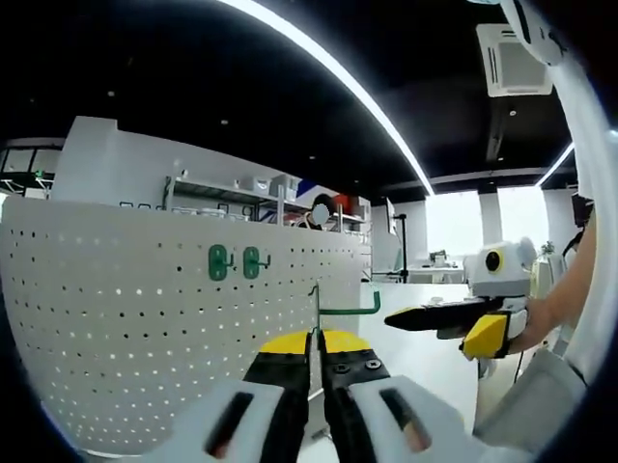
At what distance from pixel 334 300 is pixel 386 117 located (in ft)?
7.821

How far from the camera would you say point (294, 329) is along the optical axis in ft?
1.079

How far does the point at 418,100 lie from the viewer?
6.673 feet

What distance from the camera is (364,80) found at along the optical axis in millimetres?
1840

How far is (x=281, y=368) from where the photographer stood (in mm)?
68

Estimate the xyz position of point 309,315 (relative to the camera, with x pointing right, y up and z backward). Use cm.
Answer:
(-0.4, -14.9, -35.8)

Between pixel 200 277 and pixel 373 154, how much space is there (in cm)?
394.1

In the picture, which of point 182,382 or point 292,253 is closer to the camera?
point 182,382

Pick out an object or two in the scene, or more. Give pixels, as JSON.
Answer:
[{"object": "green hook", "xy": [345, 312]}]

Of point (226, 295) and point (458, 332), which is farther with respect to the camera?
point (226, 295)

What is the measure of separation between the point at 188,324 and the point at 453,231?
18.501 feet

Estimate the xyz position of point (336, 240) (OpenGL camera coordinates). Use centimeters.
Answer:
(5.3, -1.1, -43.3)

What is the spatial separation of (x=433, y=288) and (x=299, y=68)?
249.6 cm

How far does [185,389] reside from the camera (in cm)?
17.1

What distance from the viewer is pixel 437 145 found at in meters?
3.021

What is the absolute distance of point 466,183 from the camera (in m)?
4.132

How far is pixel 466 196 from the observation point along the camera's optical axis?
14.056 feet

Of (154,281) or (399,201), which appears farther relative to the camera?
(399,201)
